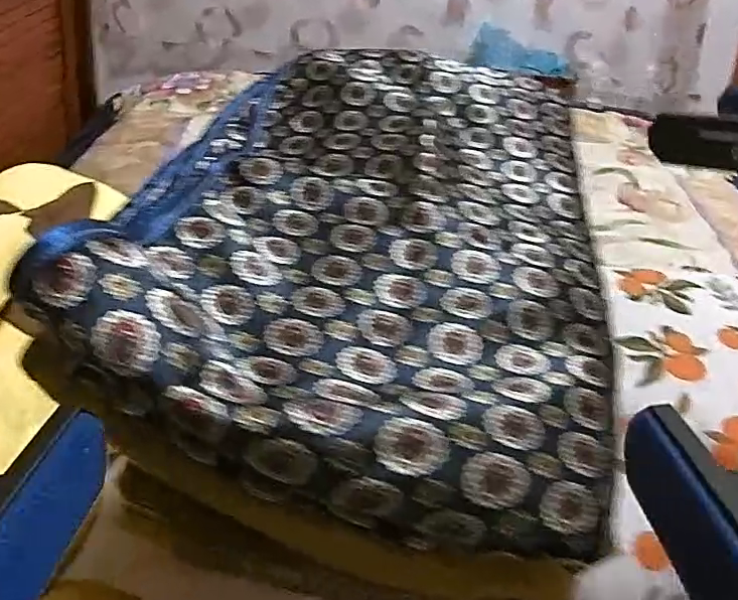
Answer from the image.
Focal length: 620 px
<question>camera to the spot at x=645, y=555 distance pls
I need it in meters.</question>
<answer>0.231 metres</answer>
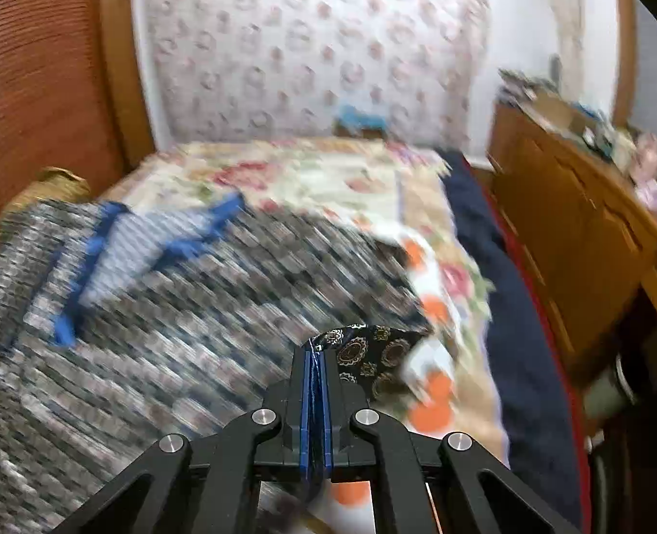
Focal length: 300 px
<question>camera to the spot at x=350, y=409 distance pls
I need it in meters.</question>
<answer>0.080 metres</answer>
